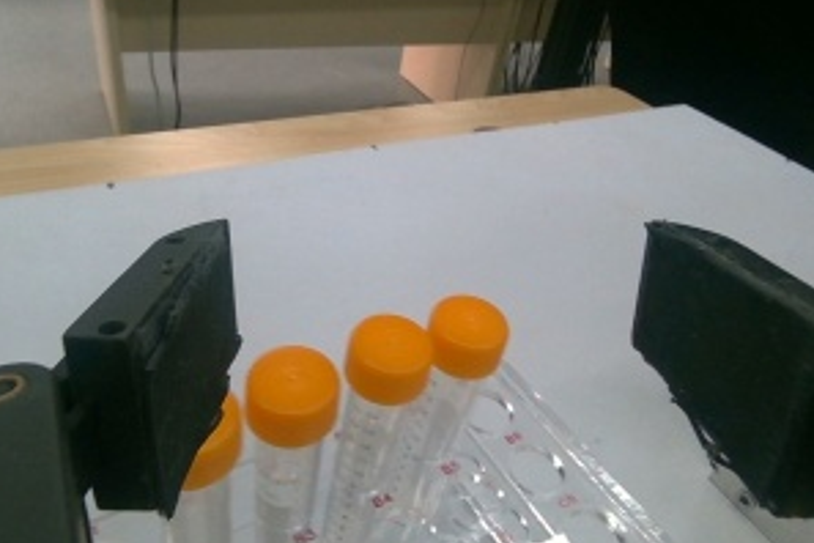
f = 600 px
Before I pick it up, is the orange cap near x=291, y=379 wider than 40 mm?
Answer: no
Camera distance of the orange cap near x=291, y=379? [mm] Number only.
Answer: 130
